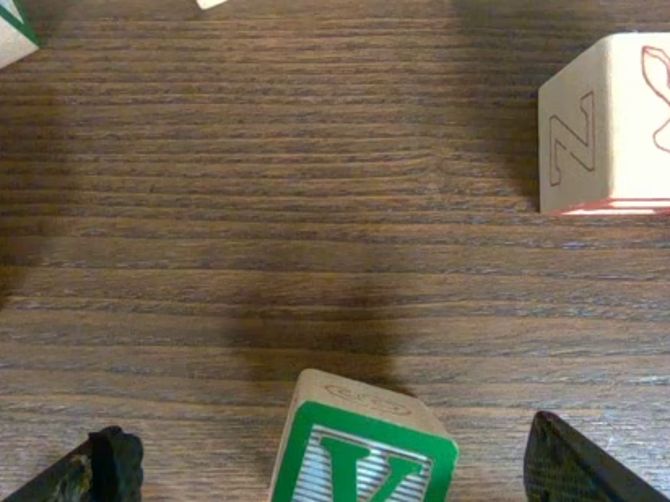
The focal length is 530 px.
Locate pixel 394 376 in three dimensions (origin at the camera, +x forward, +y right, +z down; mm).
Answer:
(126, 14, 30)

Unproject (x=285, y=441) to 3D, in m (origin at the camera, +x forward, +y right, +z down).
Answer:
(0.096, -0.009, 0.035)

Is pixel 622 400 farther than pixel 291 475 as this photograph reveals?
Yes

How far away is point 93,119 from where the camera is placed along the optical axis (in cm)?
12.6

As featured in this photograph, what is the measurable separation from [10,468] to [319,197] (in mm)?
99

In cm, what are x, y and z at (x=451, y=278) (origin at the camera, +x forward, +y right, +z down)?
(12.8, 2.8, 0.7)

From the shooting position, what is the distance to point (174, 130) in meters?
0.127

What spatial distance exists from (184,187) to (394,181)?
0.050m

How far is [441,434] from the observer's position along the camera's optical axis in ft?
0.312

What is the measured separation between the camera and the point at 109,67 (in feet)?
0.416

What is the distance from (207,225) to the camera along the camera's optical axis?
12.6cm

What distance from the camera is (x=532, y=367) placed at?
0.128m

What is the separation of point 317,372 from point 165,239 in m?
0.048

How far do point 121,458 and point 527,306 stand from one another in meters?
0.095

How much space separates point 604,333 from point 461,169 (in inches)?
2.08

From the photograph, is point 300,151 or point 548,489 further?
point 300,151

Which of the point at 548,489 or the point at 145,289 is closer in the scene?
the point at 548,489

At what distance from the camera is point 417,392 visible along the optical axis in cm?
12.7

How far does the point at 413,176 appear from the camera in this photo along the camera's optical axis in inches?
5.07

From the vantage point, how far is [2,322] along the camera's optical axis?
0.403 ft

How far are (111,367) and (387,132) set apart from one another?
0.286 ft
